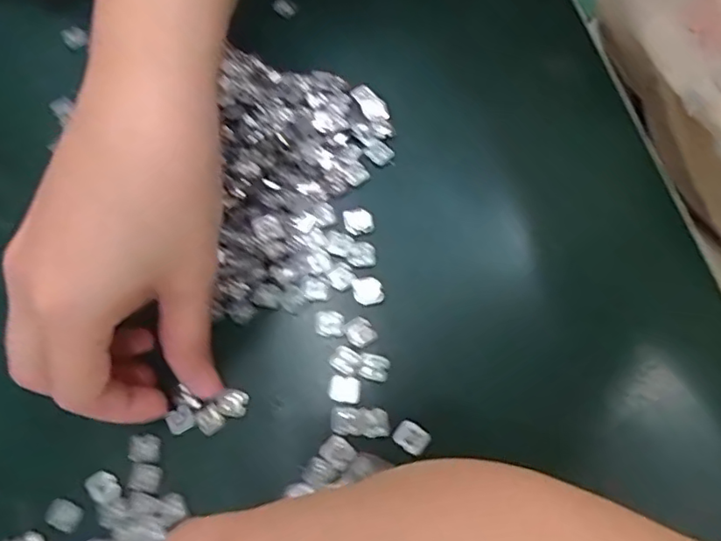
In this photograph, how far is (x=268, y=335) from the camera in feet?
0.84

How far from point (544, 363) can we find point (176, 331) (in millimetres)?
221

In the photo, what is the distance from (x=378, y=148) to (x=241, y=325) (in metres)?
0.10

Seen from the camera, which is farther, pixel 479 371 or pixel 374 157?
pixel 479 371

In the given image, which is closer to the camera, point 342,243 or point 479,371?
point 342,243

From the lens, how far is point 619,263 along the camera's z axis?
344 mm

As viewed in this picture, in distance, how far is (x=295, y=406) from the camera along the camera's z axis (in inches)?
9.89

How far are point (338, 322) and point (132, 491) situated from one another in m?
0.11

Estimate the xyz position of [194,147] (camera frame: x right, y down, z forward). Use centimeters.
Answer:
(-5.4, -4.0, 19.5)

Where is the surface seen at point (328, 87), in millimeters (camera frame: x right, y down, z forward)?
(-15, -88, 292)

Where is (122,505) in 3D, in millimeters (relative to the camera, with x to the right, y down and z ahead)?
(-94, 92, 237)

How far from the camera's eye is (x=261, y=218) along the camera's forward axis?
0.27 meters

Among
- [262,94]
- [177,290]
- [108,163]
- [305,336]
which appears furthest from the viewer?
[262,94]

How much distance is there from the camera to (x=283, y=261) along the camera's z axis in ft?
0.88

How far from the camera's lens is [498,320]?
0.36m

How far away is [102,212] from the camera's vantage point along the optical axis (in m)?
0.18

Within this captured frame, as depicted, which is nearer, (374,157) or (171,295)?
(171,295)

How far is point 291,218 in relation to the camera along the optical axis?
273 millimetres

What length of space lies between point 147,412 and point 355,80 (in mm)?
210

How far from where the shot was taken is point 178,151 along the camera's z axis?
192 millimetres

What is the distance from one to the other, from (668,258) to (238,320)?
0.782ft

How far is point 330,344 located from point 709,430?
0.21m

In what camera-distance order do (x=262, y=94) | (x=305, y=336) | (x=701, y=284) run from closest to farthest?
(x=305, y=336) → (x=262, y=94) → (x=701, y=284)
